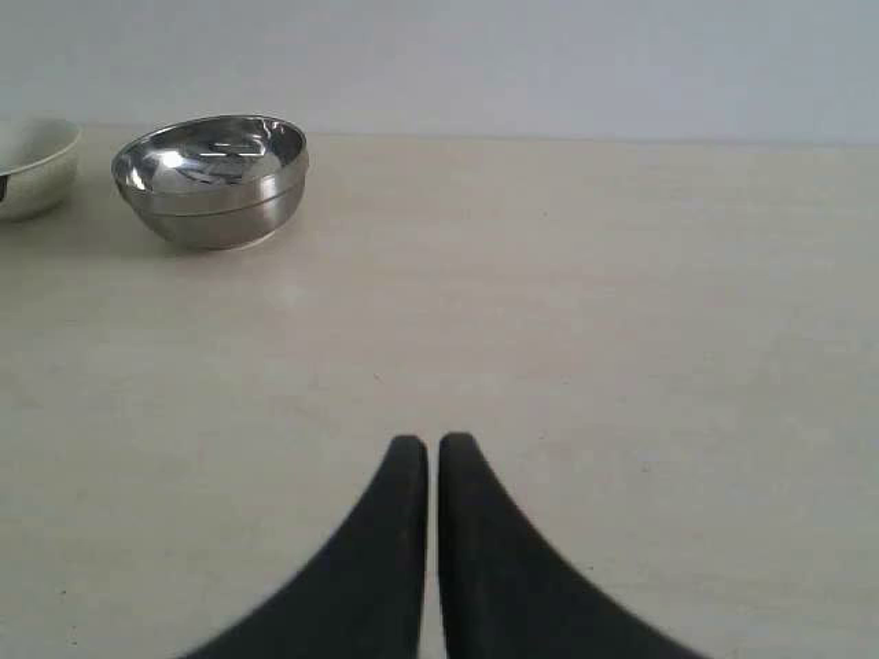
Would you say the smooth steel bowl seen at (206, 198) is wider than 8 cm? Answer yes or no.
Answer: yes
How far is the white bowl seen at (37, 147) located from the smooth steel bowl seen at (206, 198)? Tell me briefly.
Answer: It's about 26.4 cm.
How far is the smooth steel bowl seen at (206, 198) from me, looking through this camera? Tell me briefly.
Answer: The depth is 46.1 cm.
